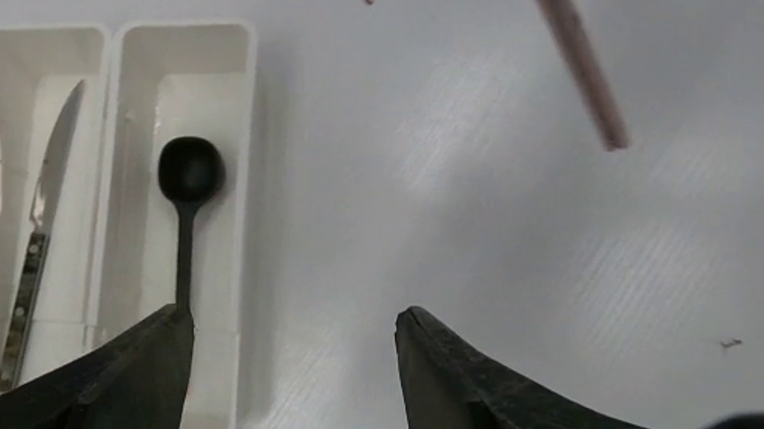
> Suppose wrapping paper unrolled sideways across the frame reached the silver knife @ (37, 231) first and the black spoon @ (188, 186) second. Which edge, right or left, did it start at?
(A) left (B) right
A
> Assuming x increases rightward, does the black spoon @ (188, 186) have a smaller x-coordinate than the image's centre pixel?
(A) yes (B) no
A
